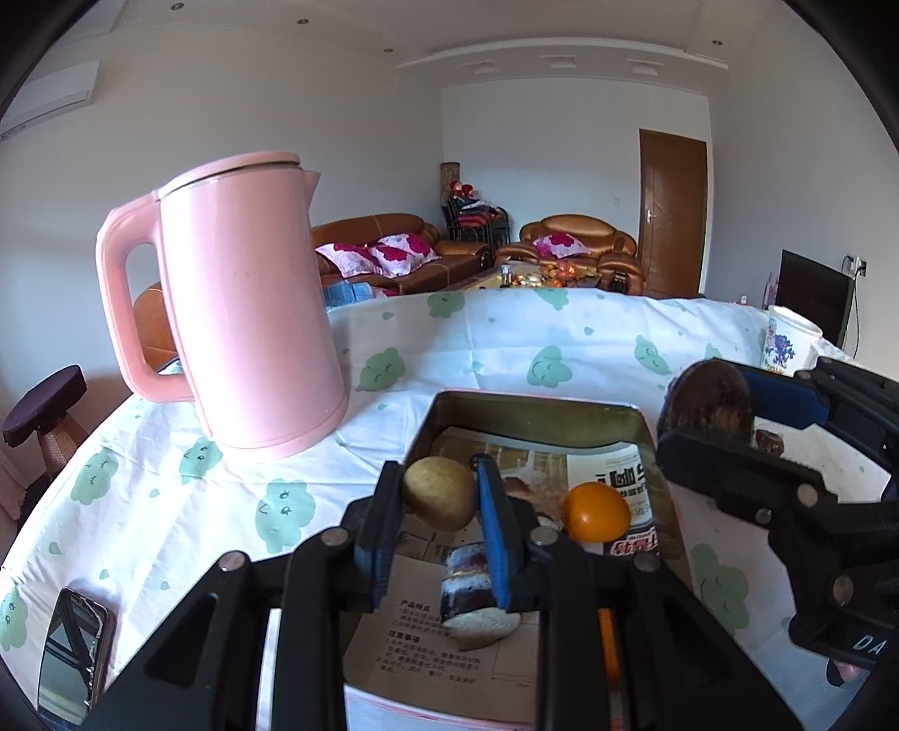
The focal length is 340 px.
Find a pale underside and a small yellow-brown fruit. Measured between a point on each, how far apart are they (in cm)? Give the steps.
Pale underside: at (483, 624), depth ≈ 11.9 cm
Small yellow-brown fruit: at (440, 500), depth ≈ 10.3 cm
Difference in the image plane ≈ 6.8 cm
Depth difference = 11.9 − 10.3 = 1.6 cm
Total distance = √(difference in the image plane² + depth difference²) = √(6.8² + 1.6²) = 7.0 cm
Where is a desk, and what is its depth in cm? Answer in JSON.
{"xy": [169, 495], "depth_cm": 20.3}
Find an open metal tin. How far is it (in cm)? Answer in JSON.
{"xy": [539, 404], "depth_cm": 23.3}
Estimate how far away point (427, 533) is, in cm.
18.8
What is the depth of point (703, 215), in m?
2.843
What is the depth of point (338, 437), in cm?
27.4
